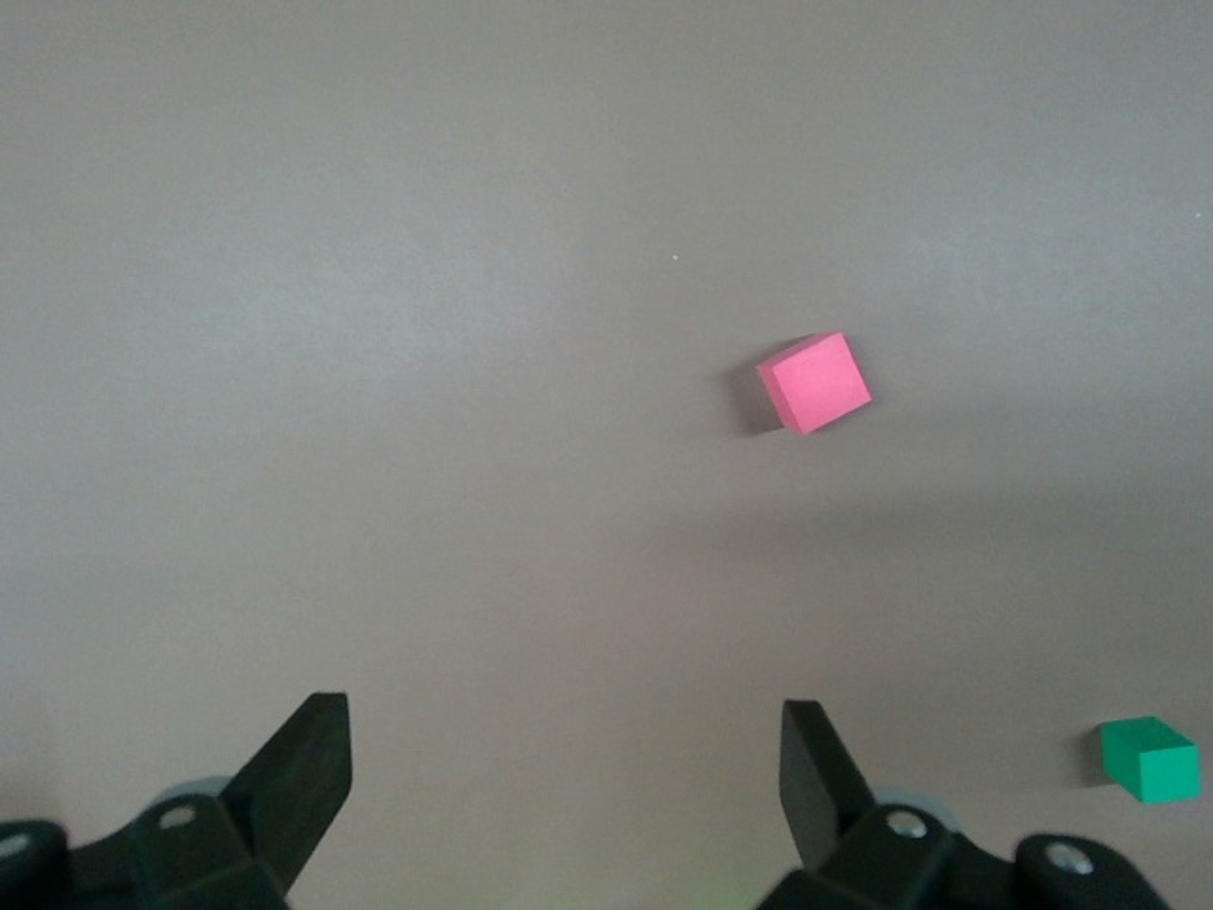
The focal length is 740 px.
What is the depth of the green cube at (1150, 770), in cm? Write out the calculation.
Actual size ~ 7.4 cm
Edge pixels: (1144, 717), (1154, 805)
Size in pixels = sqrt((1154 - 1144)**2 + (805 - 717)**2) = 89 px
Distance from the camera = focal length * actual size / size in pixels = 740 * 7.4 / 89 = 61.5 cm
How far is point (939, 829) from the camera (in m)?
0.10
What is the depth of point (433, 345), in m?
0.62
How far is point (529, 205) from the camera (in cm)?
60.2
